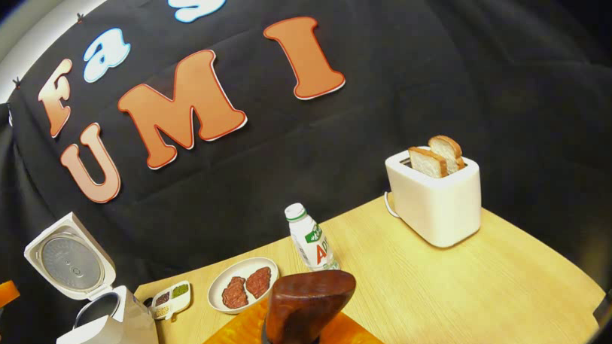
| pixel (402, 297) range from camera | 33.6 cm |
| the wooden spoon at (306, 311) depth from viewpoint | 7.2 cm |
| camera-to-pixel (164, 257) distance | 79.3 cm |
| estimated depth of pixel (355, 235) | 58.2 cm |
| camera range to pixel (245, 111) | 64.3 cm |
| pixel (269, 107) distance from lens | 64.7 cm |
| measured depth of pixel (190, 293) | 53.6 cm |
